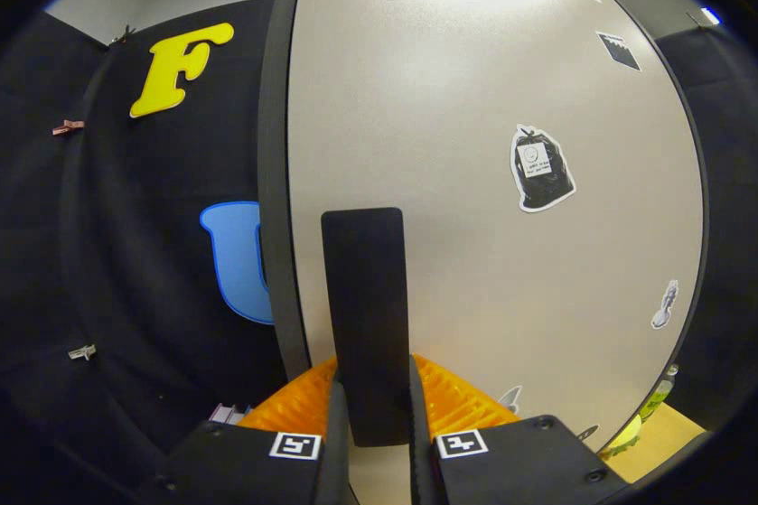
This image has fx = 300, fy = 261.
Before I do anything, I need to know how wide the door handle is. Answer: 2.7 centimeters
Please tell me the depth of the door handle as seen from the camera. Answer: 10.4 centimeters
